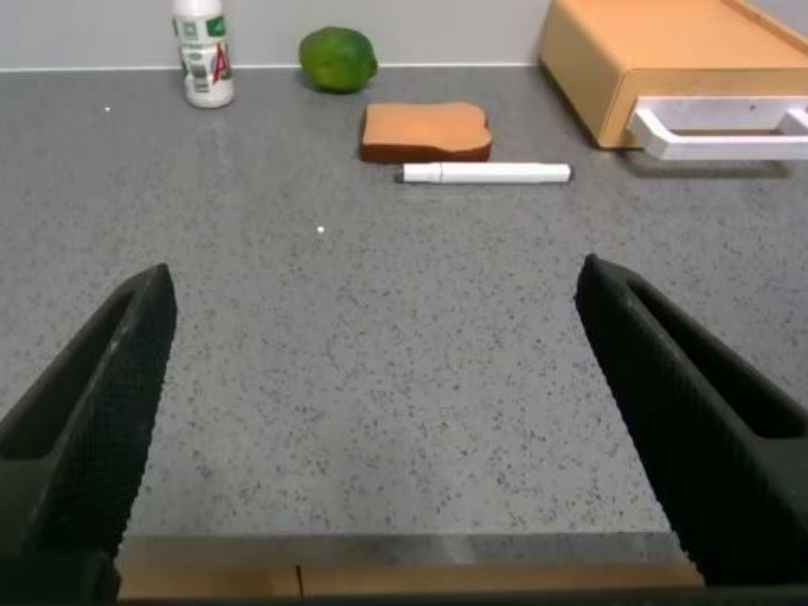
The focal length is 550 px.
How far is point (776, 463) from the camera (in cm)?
6.8
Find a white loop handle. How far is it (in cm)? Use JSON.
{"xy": [778, 115], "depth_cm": 47.3}
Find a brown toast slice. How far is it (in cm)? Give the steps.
Location: (413, 132)
Opposite edges: (362, 132), (489, 132)
Size in pixels = 489 − 362 = 127 px
True size ≈ 11.4 cm
Distance from the camera = focal length × true size / size in pixels = 550 × 11.4 / 127 = 49.4 cm
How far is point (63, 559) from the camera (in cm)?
6.1
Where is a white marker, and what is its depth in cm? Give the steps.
Location: (475, 174)
Opposite edges: (399, 172), (571, 172)
Size in pixels = 571 − 399 = 172 px
True size ≈ 14.6 cm
Distance from the camera = focal length × true size / size in pixels = 550 × 14.6 / 172 = 46.7 cm
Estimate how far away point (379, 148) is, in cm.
48.3
